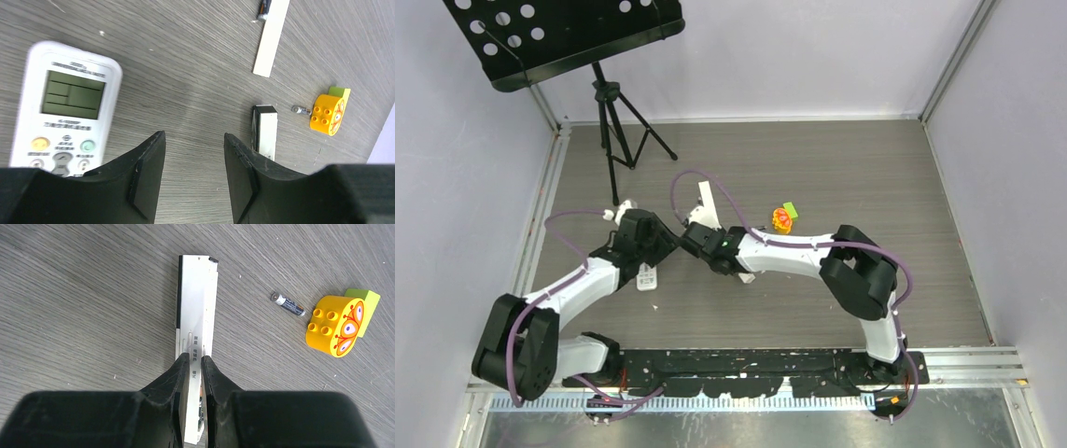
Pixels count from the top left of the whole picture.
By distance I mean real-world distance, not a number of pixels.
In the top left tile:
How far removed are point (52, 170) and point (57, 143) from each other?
0.058 ft

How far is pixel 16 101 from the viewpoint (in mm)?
122

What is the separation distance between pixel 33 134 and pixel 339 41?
0.409m

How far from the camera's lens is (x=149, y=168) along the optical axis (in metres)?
0.099

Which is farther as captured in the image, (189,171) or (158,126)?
(189,171)

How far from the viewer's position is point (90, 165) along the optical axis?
13.7 cm

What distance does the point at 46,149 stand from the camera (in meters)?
0.119

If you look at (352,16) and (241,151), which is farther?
(352,16)

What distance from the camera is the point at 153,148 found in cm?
11.0

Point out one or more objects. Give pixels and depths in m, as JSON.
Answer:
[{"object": "flat white strip", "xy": [272, 37], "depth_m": 0.232}, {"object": "LCD", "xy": [65, 107], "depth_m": 0.119}]

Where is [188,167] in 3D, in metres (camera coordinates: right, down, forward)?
(-0.009, 0.059, 0.215)

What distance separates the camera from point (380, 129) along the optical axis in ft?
2.013

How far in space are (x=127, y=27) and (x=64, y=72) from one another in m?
0.056

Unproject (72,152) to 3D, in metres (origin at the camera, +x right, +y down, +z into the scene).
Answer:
(-0.080, 0.026, 0.127)

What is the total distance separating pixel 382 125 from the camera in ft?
2.021

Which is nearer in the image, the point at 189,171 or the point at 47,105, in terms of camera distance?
the point at 47,105

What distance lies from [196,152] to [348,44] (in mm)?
335

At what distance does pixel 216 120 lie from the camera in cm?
22.0
